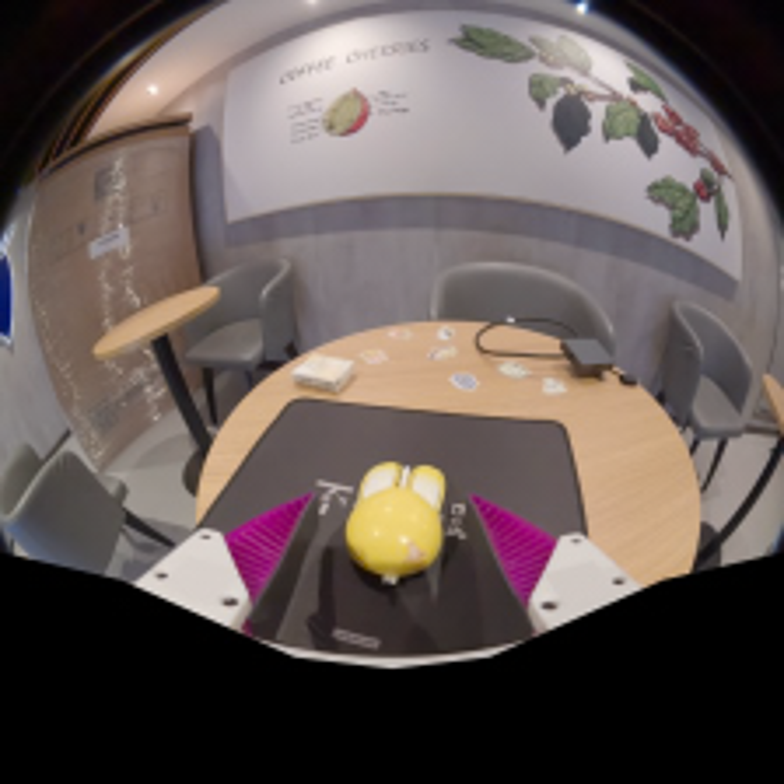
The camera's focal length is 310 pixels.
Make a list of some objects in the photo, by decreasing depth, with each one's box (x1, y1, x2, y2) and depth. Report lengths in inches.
- gray chair: [182, 259, 298, 424]; 61.2 in
- gray chair: [430, 262, 616, 357]; 41.4 in
- small sticker: [497, 360, 528, 378]; 15.1 in
- small sticker: [452, 374, 480, 392]; 14.3 in
- white small box: [294, 354, 354, 392]; 14.3 in
- small sticker: [542, 378, 567, 396]; 13.7 in
- black power adapter: [560, 340, 612, 378]; 13.6 in
- yellow computer mouse: [346, 462, 444, 584]; 6.5 in
- black mat: [203, 399, 584, 654]; 6.2 in

